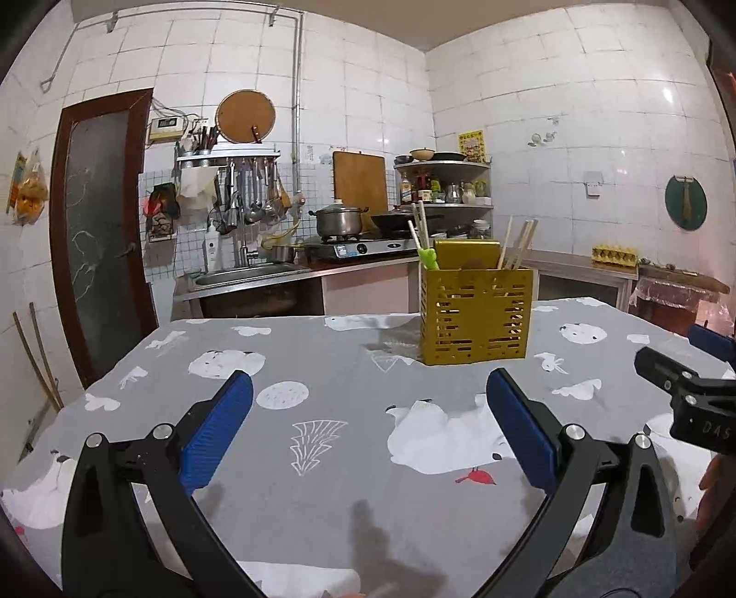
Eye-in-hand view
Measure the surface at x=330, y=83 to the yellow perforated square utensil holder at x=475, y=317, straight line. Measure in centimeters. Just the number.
198.7
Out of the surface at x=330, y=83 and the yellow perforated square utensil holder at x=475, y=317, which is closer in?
yellow perforated square utensil holder at x=475, y=317
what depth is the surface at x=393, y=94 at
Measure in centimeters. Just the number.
191.0
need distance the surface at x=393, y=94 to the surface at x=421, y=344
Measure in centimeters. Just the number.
227.3
